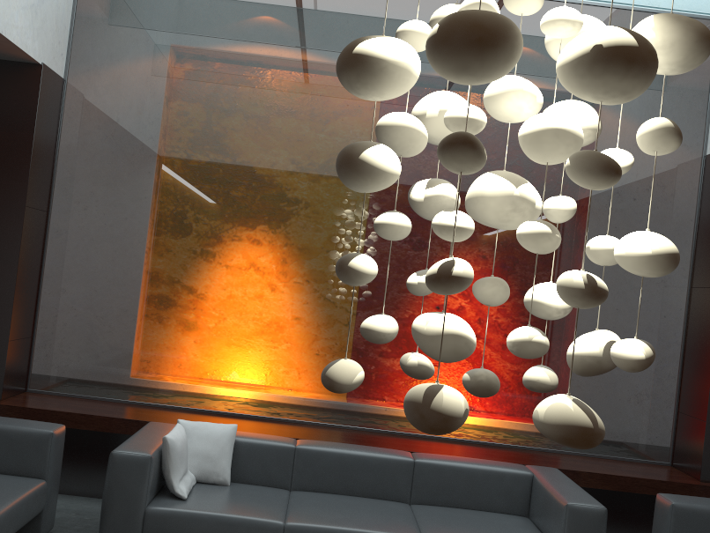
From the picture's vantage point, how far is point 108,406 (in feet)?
18.8

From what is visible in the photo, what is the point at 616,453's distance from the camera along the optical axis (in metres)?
6.06

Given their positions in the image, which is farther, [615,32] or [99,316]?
[99,316]

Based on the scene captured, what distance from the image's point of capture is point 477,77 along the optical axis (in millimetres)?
1216

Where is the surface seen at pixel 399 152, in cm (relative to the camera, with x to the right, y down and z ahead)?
(9, -23, 159)

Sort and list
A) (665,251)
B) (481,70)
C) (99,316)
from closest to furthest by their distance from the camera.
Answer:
(481,70)
(665,251)
(99,316)

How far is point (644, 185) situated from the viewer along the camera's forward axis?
6116 mm

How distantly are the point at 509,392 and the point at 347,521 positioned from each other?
84.7 inches

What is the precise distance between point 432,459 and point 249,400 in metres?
1.66

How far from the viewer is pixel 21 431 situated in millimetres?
4459

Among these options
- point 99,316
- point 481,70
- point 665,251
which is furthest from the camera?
point 99,316

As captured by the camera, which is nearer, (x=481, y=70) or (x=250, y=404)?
(x=481, y=70)

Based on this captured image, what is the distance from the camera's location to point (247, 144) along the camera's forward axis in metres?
6.01

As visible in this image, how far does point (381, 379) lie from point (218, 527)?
6.96 ft

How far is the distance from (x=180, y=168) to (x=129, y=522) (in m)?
2.81

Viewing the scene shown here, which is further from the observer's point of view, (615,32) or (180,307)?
(180,307)

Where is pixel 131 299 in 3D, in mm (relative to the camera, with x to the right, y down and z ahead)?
(-1714, 250, 5952)

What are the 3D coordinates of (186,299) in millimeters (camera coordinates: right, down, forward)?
(-1296, 250, 5965)

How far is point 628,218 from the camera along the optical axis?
611 centimetres

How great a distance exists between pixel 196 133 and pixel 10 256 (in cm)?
164

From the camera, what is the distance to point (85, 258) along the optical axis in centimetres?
595

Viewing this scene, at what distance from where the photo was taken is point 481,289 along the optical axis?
1.58m

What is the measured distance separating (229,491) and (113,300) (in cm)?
203
